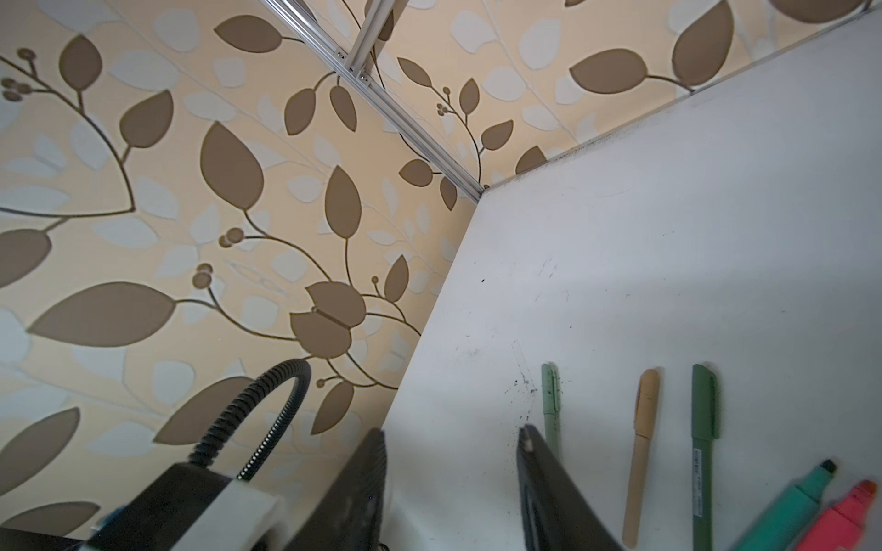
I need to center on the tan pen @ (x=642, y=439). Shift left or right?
Right.
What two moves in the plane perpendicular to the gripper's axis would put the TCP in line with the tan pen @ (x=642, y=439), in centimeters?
17.4 cm right, then 16.4 cm down.
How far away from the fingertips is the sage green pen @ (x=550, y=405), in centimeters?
30.6 cm.
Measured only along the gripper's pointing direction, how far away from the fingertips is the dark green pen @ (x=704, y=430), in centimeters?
10.7 cm.
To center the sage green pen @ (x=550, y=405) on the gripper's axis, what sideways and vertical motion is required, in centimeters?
11.7 cm right, then 20.5 cm down.
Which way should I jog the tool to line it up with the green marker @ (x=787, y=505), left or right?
Right.
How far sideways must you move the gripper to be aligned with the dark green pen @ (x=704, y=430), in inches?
8.0 in right.
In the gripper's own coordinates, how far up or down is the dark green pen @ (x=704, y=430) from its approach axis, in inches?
5.1 in down.
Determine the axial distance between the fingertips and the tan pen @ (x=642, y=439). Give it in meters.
0.125 m.
